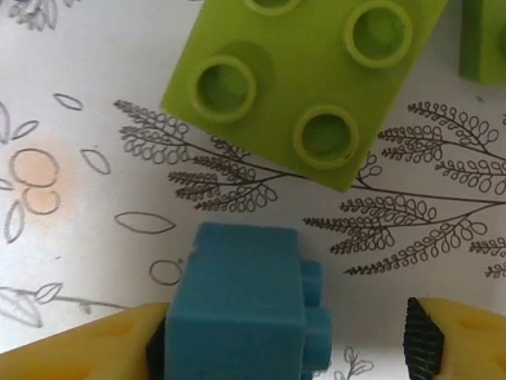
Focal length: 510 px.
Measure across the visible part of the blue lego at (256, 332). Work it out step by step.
Actual size ~ 2.4 cm
Edge pixels: (167, 332), (329, 332)
Size in pixels = 329 - 167 = 162 px
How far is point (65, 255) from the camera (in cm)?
9.9
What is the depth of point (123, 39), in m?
0.09
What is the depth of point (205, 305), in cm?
7.1
